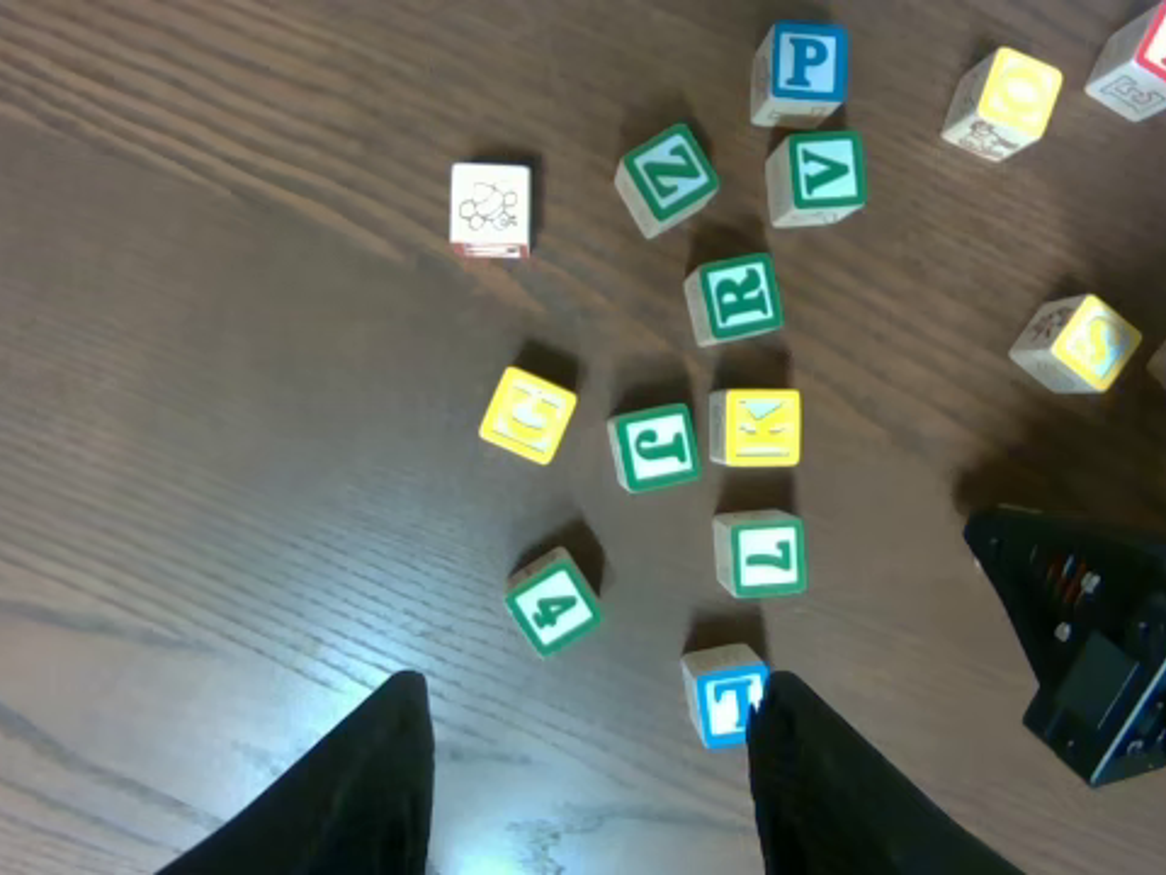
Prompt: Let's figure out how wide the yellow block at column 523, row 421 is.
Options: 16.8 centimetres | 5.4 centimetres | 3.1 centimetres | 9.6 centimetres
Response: 3.1 centimetres

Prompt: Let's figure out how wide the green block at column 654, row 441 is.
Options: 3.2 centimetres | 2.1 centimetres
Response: 3.2 centimetres

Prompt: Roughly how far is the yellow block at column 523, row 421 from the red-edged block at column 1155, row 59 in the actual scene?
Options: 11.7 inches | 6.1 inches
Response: 11.7 inches

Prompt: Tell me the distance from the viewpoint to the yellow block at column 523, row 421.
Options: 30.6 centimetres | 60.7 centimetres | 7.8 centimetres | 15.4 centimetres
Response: 30.6 centimetres

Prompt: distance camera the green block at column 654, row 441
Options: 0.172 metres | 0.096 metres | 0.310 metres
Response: 0.310 metres

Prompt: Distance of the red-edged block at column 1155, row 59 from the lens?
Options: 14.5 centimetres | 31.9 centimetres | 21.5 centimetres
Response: 31.9 centimetres

